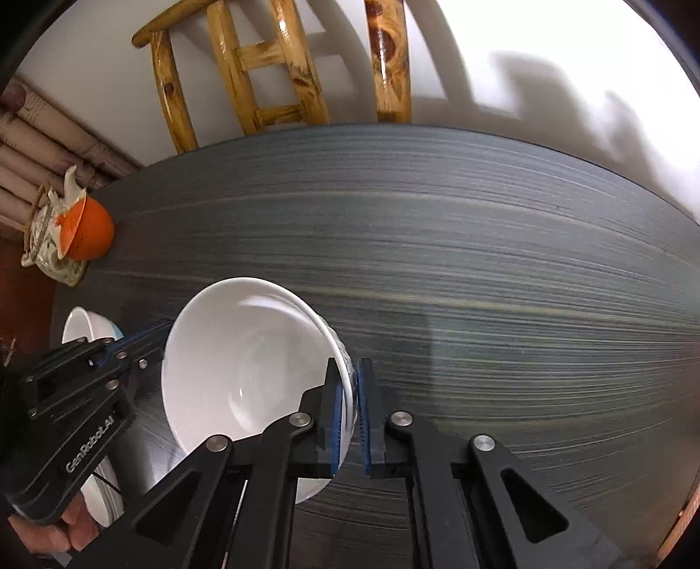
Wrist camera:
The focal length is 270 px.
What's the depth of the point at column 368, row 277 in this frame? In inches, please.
6.8 in
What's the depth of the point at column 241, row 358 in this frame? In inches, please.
6.0 in
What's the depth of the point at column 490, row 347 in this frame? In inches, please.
6.0 in
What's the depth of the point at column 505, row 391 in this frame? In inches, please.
5.7 in
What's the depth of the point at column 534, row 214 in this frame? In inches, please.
6.2 in
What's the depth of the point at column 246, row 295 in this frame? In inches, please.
5.5 in
